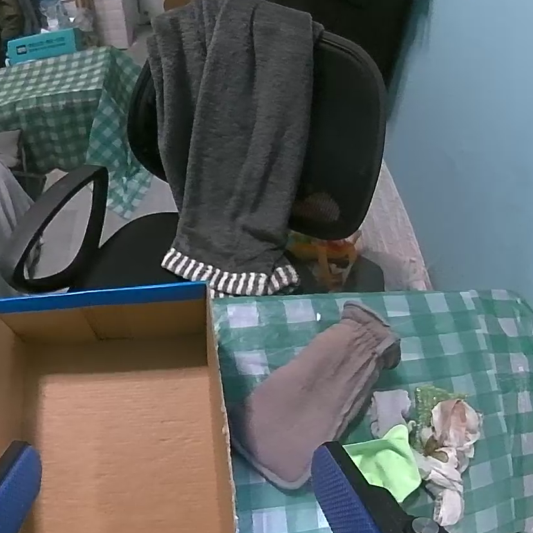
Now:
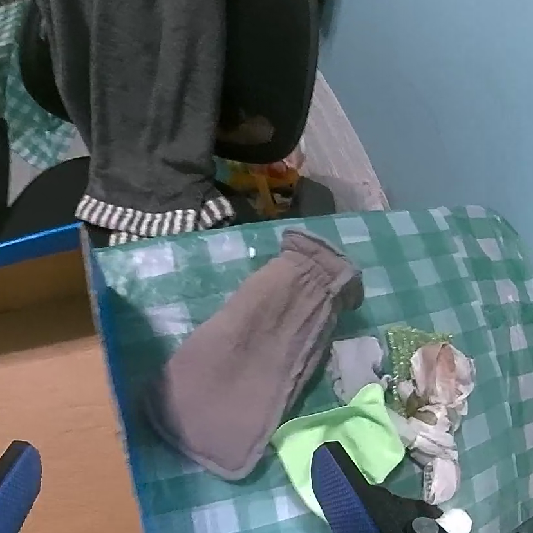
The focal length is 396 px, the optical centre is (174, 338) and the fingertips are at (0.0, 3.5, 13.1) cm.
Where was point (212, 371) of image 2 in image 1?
[283, 405]
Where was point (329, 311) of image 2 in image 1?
[373, 368]
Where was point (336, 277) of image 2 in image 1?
[381, 342]
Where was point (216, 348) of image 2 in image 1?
[289, 388]
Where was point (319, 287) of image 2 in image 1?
[368, 349]
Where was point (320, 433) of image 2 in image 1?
[358, 461]
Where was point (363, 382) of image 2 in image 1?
[393, 423]
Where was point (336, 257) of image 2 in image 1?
[383, 327]
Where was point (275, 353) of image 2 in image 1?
[331, 395]
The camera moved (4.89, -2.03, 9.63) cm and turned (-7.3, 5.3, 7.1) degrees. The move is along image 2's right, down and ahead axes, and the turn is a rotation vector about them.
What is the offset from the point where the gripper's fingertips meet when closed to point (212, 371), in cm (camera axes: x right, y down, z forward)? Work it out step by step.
Same point in image 1: (283, 405)
Lens distortion: too large to triangulate
Estimated depth ≈ 30.0 cm
Right of the camera = (x - centre x) * depth / focal length = (212 - 174) * 30.0 / 396 = 2.9 cm
Down from the camera = (y - centre y) * depth / focal length = (371 - 338) * 30.0 / 396 = 2.5 cm
From the fingertips = (right, down, depth) - fingertips = (2.9, 2.5, 30.0) - (0.0, 3.5, 13.1) = (2.9, -1.0, 16.9) cm
Is that point where the fingertips would close? no
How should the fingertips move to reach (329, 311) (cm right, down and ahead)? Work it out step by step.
Same point in image 1: (373, 368)
Lens distortion: too large to triangulate
Estimated depth ≈ 29.8 cm
Right of the camera ≈ 12.3 cm
Down from the camera ≈ -2.1 cm
From the fingertips = (right, down, depth) - fingertips = (12.3, -2.1, 29.8) - (0.0, 3.5, 13.1) = (12.3, -5.6, 16.7) cm
Is that point where the fingertips would close? no
